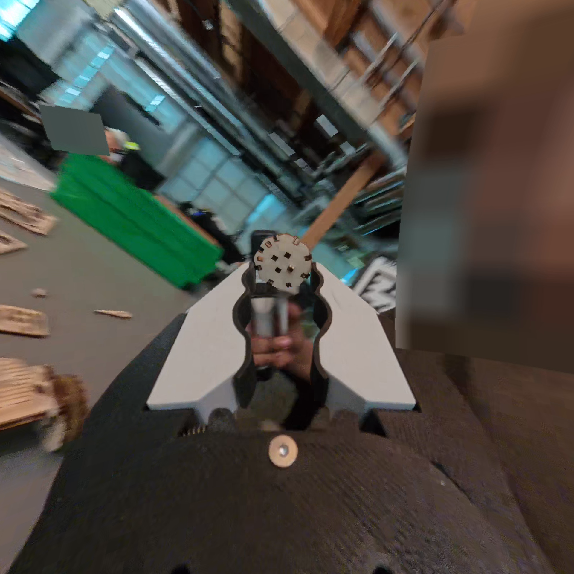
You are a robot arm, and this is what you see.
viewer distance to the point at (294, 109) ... 3.8 meters
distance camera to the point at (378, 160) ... 2.9 meters
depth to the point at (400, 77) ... 2.6 meters
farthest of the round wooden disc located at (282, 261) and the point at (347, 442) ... the round wooden disc located at (282, 261)
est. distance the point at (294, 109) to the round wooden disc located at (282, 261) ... 4.6 meters
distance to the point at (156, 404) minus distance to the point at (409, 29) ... -2.2 meters
